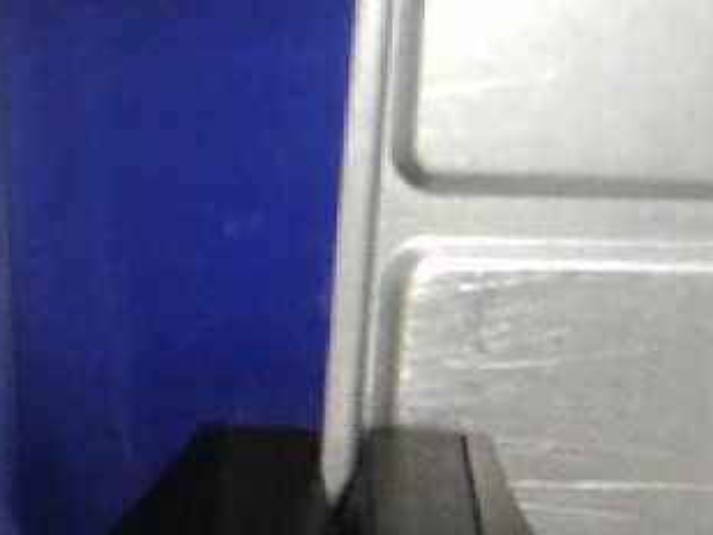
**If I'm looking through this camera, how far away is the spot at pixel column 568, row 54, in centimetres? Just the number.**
12.9

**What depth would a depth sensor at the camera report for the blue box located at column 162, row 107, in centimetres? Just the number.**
39.6

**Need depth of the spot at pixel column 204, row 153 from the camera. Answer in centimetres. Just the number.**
39.3

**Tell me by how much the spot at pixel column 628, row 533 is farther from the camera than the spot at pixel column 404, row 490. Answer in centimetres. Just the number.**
3.3

